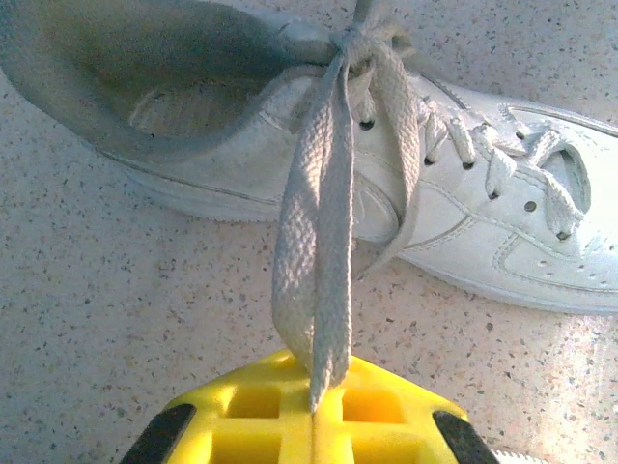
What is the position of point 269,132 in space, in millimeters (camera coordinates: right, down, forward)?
(-12, -30, 116)

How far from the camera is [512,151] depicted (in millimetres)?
129

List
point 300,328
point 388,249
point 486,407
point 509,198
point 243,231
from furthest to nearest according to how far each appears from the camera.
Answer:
point 243,231, point 486,407, point 388,249, point 509,198, point 300,328

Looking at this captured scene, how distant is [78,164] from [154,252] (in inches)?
3.15

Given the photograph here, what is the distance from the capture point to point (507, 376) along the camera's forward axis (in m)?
0.178

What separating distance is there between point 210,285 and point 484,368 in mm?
145

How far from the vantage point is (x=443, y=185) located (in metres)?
0.126

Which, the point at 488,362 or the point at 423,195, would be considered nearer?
the point at 423,195

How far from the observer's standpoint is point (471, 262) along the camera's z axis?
14.6 centimetres

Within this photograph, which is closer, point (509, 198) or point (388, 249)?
point (509, 198)

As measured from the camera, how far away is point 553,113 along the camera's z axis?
155 mm

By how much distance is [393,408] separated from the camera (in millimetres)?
68

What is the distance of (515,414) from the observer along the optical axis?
0.569 ft

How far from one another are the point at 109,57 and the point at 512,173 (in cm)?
14.8

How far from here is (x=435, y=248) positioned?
0.146 meters

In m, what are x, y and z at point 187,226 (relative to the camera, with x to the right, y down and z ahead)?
(-0.069, -0.003, 0.214)

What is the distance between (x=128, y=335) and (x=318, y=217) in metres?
0.168
